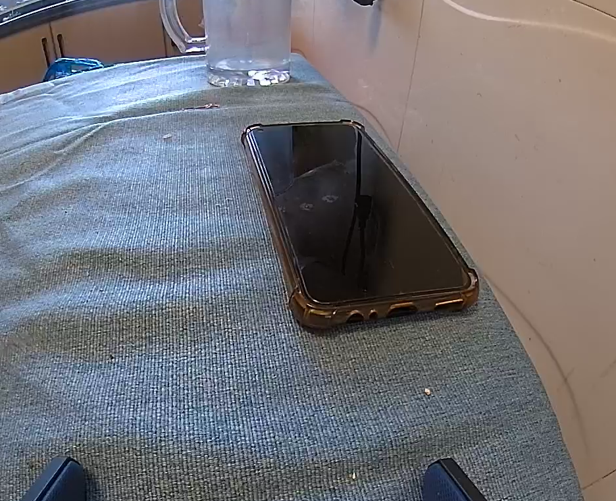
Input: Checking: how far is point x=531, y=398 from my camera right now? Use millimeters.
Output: approx. 128 millimeters
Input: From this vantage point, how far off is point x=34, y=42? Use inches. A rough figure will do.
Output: approx. 39 inches
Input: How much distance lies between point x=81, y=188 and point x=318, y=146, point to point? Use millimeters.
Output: approx. 138 millimeters
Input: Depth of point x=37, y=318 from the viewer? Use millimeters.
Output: approx. 133 millimeters
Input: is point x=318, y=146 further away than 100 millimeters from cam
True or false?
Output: true
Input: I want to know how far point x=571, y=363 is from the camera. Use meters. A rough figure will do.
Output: approx. 0.26 meters
